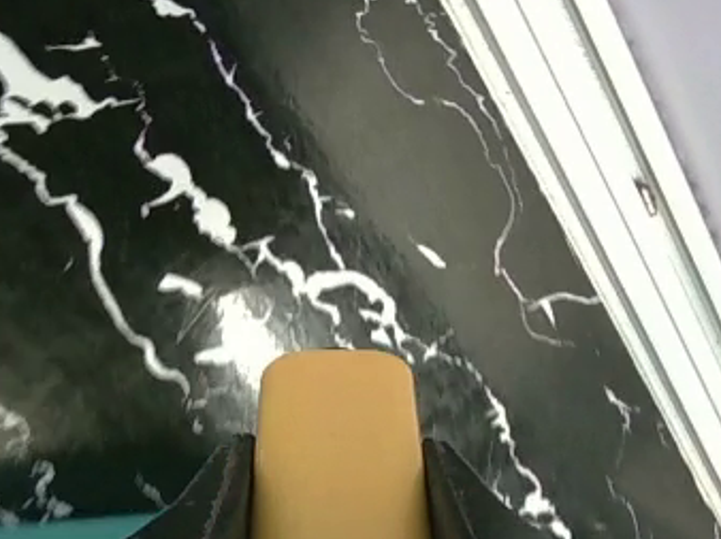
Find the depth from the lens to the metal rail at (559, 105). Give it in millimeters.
233

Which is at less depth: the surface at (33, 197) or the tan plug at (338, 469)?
tan plug at (338, 469)

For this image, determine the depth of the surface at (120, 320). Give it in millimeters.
217

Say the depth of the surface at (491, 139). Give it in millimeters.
230

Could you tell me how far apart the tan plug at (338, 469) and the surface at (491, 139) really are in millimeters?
132

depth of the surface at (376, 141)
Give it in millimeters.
222

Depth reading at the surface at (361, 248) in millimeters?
229

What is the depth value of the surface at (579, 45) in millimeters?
229

